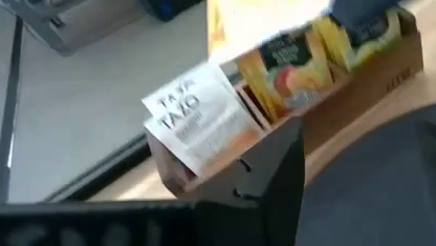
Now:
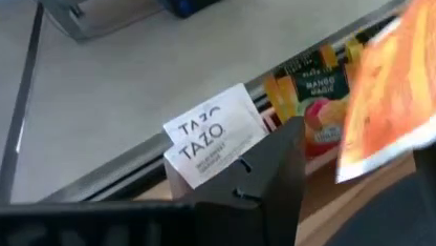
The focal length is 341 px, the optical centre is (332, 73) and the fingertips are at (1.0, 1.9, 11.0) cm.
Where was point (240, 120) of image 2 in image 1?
[216, 94]
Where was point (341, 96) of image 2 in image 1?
[304, 62]
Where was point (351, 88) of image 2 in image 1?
[313, 55]
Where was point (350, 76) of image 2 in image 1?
[312, 44]
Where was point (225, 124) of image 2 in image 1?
[202, 97]
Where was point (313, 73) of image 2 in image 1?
[277, 43]
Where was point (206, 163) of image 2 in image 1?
[186, 132]
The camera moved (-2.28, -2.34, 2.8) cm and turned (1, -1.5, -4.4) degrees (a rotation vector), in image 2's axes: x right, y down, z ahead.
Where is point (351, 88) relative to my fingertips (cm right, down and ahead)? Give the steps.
Match in image 1: (313, 55)
Lens distortion: small
With the camera's turn undone = (313, 55) rotated by (-1, 1.5, 4.4) degrees = (323, 60)
Shift in x = 323 − 351 = -28 px
Pixels from centre = 323 − 332 = -9 px
Depth = (focal length × move right − pixels from centre × move ahead) / shift = (341 × (-2.28) − (-9) × 2.8) / (-28) = (-777.48 − (-25.2)) / (-28) = -752.28 / (-28) = 26.9 cm
Right of the camera = (x − centre x) × depth / focal length = (351 − 332) × 26.9 / 341 = 1.5 cm
Down from the camera = (y − centre y) × depth / focal length = (88 − 73) × 26.9 / 341 = 1.2 cm
From the fingertips = (right, down, depth) − fingertips = (1.5, 1.2, 26.9) − (1.0, 1.9, 11.0) = (0.5, -0.7, 15.9) cm
If I closed now, would that point be between the fingertips? no
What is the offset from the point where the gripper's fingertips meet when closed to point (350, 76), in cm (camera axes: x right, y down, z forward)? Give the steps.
Match in image 1: (312, 44)
Lens distortion: small
With the camera's turn undone = (312, 44) rotated by (-1, 1.5, 4.4) degrees = (323, 49)
Shift in x = 323 − 350 = -27 px
Pixels from centre = 323 − 332 = -9 px
Depth = (focal length × move right − pixels from centre × move ahead) / shift = (341 × (-2.28) − (-9) × 2.8) / (-27) = (-777.48 − (-25.2)) / (-27) = -752.28 / (-27) = 27.9 cm
Right of the camera = (x − centre x) × depth / focal length = (350 − 332) × 27.9 / 341 = 1.5 cm
Down from the camera = (y − centre y) × depth / focal length = (76 − 73) × 27.9 / 341 = 0.2 cm
From the fingertips = (right, down, depth) − fingertips = (1.5, 0.2, 27.9) − (1.0, 1.9, 11.0) = (0.5, -1.7, 16.9) cm
If I closed now, would that point be between the fingertips? no
